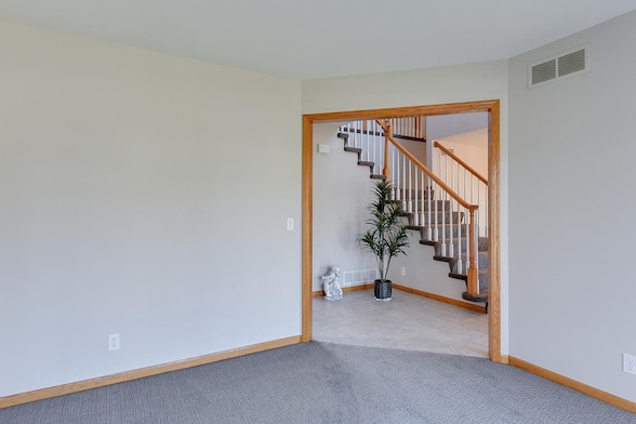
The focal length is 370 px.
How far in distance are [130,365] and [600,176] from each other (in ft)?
11.7

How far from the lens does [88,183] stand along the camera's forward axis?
2.65 metres

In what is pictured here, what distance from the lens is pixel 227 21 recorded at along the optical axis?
2.39 m

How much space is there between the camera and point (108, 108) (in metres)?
2.73

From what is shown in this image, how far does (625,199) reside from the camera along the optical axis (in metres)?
2.26

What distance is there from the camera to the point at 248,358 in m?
3.13

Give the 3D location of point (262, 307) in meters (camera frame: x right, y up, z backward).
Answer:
(-0.50, -0.87, -3.33)

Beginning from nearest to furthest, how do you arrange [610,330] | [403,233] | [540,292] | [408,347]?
[610,330] → [540,292] → [408,347] → [403,233]

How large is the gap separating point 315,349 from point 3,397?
2.18 m

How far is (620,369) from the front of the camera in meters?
2.26

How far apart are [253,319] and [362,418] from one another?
1.41 m

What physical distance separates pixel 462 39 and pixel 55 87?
284cm

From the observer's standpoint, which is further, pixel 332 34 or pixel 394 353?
pixel 394 353

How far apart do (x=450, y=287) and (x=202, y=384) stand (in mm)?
3416

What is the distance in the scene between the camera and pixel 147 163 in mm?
2854

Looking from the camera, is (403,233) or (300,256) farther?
(403,233)

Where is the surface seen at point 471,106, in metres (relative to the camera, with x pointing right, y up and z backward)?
(1.29, 0.89, -3.06)

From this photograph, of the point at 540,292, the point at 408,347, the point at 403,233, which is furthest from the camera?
the point at 403,233

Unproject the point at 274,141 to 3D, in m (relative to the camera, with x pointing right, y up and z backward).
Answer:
(-0.40, 0.65, -3.41)

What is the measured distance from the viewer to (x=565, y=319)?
2585mm

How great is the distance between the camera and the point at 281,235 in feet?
11.3

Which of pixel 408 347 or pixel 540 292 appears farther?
pixel 408 347

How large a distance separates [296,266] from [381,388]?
137cm
